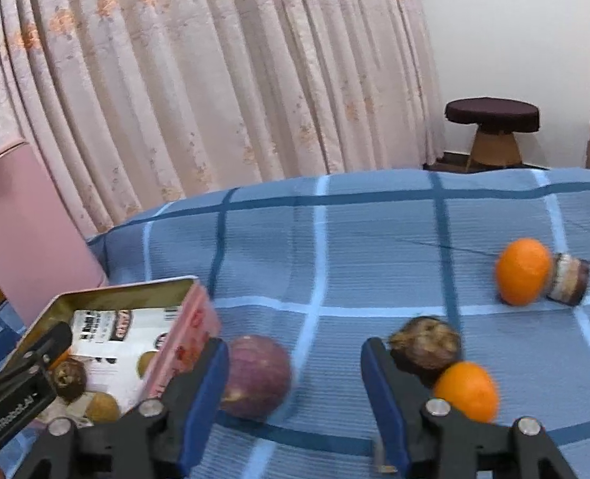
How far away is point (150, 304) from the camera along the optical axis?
277 millimetres

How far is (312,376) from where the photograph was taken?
0.640ft

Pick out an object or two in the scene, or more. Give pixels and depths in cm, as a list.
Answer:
- round purple fruit (255, 382): 15.5 cm
- orange (466, 390): 12.6 cm
- dark bumpy fruit (426, 344): 16.6 cm

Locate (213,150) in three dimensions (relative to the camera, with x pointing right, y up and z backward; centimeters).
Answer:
(-30.3, 33.6, -116.0)

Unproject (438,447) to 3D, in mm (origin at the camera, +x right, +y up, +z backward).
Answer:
(34, -48, -59)

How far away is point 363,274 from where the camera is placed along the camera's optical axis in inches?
10.24

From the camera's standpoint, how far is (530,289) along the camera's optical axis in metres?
0.176

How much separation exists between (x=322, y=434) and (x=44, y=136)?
0.983 meters

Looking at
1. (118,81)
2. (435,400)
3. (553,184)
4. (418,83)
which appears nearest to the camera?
(435,400)

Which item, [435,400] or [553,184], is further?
[553,184]

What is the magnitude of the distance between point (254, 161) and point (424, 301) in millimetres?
1110

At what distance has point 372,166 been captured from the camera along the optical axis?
5.781 ft

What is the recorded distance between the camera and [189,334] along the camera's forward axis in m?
0.211

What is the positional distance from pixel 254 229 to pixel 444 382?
0.222 metres

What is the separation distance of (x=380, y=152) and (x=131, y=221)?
1.658 meters

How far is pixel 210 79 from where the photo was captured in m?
1.055

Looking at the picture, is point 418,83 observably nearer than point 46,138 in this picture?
No

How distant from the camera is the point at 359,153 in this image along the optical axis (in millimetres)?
1672
